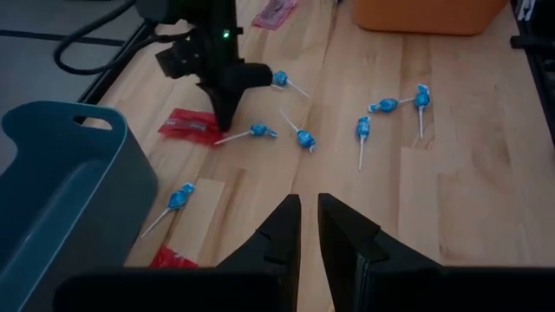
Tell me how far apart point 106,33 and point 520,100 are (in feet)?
8.346

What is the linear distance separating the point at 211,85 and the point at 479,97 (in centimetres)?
40.8

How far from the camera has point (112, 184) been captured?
0.959ft

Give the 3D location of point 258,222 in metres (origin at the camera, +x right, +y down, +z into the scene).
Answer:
(-0.026, 0.082, 0.360)

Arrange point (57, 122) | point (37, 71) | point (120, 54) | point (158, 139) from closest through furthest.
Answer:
point (57, 122)
point (158, 139)
point (120, 54)
point (37, 71)

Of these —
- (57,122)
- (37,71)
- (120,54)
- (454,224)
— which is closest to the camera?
(454,224)

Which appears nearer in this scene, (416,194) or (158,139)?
(416,194)

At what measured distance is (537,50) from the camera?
0.470 meters

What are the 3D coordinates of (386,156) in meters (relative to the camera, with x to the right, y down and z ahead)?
(0.149, -0.003, 0.391)

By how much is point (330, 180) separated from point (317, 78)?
199mm

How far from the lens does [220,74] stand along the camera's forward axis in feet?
1.177

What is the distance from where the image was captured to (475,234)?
325 millimetres

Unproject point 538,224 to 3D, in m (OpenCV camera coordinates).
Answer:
(0.303, 0.078, 0.325)

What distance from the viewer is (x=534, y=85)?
0.433m

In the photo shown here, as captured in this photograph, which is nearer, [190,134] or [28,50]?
[190,134]

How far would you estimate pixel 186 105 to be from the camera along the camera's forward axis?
48.2 cm

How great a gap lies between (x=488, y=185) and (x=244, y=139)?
335mm

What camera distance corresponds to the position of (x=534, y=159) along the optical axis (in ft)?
1.208

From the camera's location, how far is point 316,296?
307 mm

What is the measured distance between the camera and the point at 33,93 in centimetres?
183.4

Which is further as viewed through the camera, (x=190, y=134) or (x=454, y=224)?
(x=190, y=134)

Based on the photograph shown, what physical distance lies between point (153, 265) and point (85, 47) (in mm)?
2337

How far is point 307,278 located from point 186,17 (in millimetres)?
329
